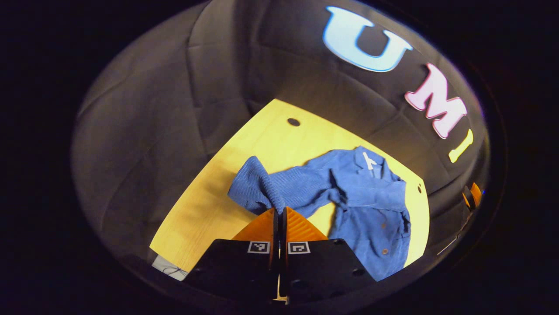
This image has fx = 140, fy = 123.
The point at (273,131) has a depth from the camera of 45.8 centimetres.
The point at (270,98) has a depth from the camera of 57.9 centimetres.
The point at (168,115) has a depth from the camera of 41.9 centimetres.
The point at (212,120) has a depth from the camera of 62.9 centimetres.
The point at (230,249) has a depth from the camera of 6.4 centimetres.
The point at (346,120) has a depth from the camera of 54.1 centimetres.
